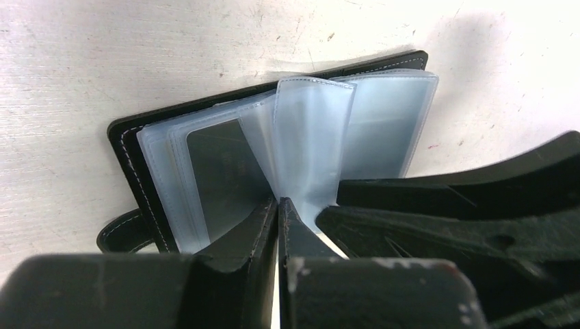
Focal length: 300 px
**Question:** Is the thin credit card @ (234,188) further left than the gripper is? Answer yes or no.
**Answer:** Yes

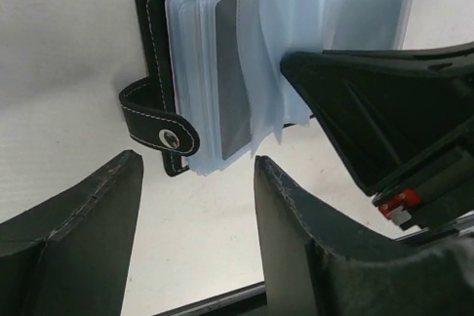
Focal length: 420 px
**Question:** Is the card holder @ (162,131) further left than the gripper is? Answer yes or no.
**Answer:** Yes

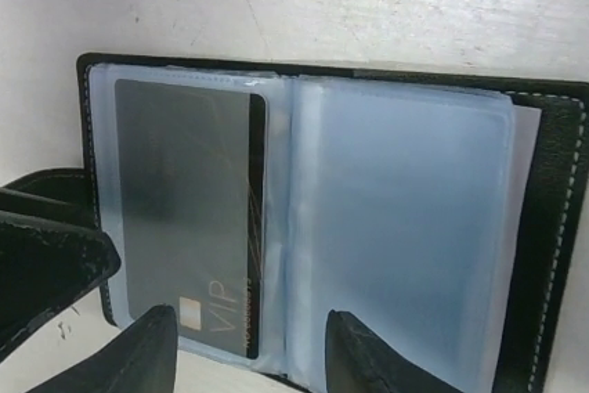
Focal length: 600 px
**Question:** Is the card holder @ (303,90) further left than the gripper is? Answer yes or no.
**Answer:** No

